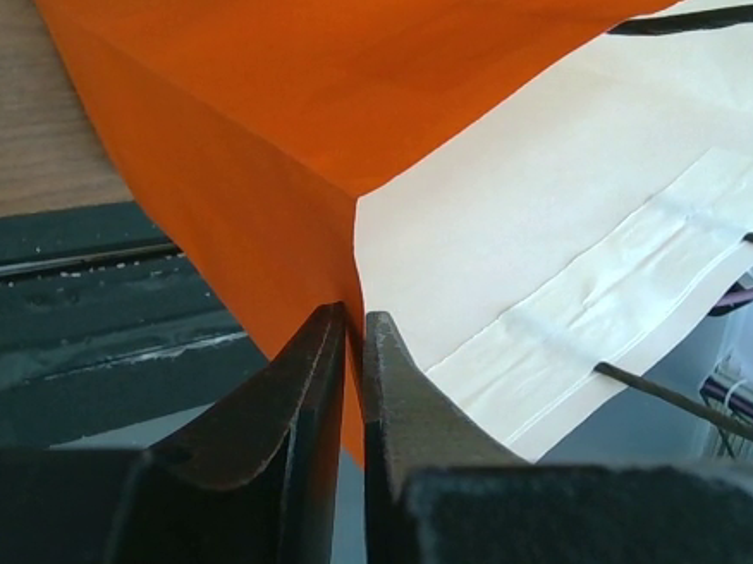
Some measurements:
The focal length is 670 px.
Is the bag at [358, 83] less than 12 cm from the gripper's fingertips?
=> yes
